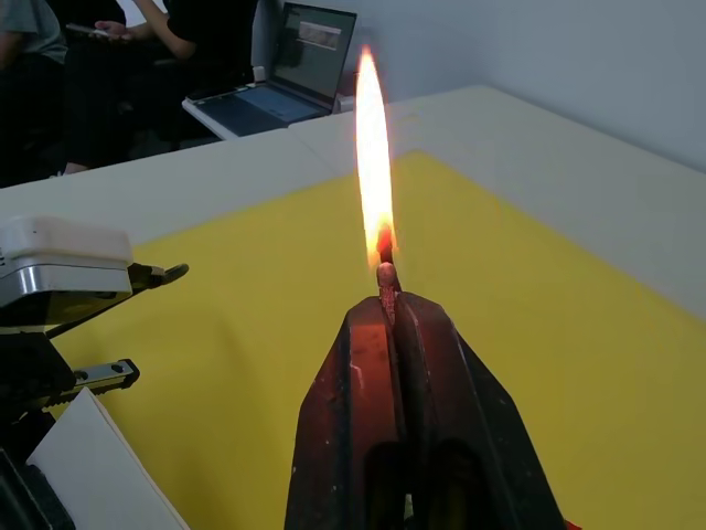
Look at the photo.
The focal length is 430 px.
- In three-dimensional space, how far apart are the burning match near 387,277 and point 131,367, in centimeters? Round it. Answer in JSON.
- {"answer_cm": 18}
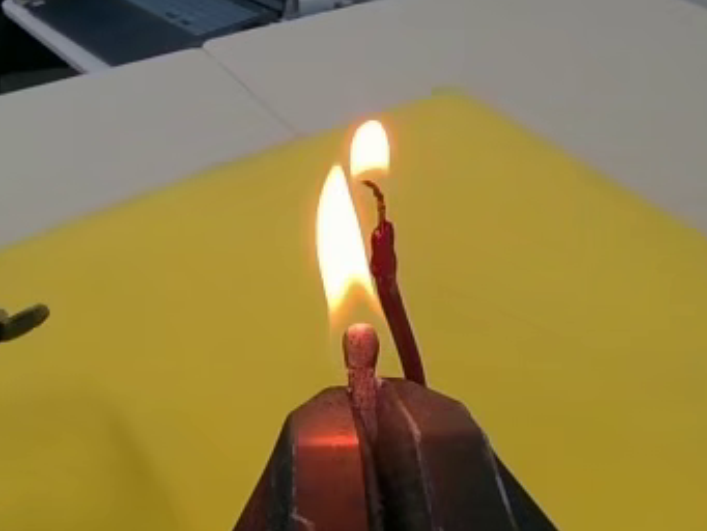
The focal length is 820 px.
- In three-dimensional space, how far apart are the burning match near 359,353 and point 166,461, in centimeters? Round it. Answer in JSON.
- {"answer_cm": 22}
